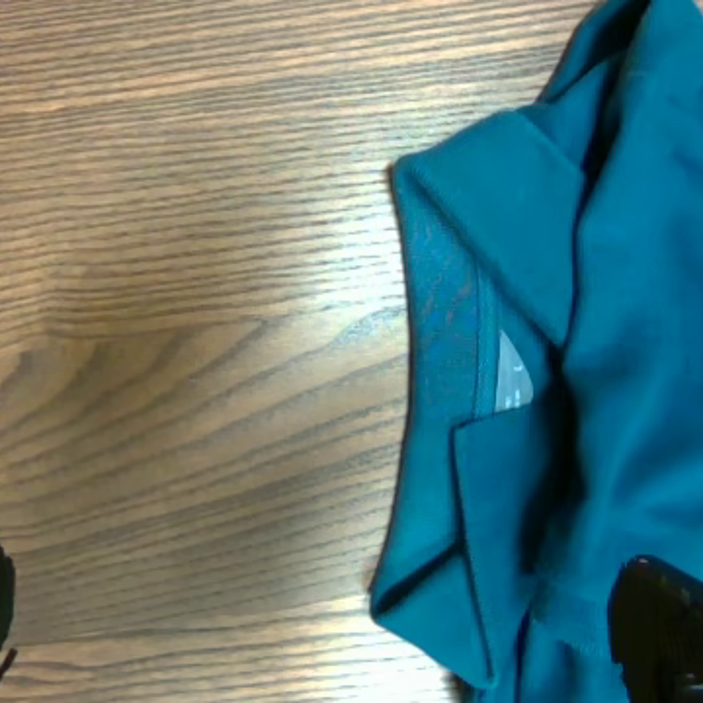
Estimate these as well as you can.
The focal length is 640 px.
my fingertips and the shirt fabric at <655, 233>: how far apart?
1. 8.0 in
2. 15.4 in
1. 8.0 in

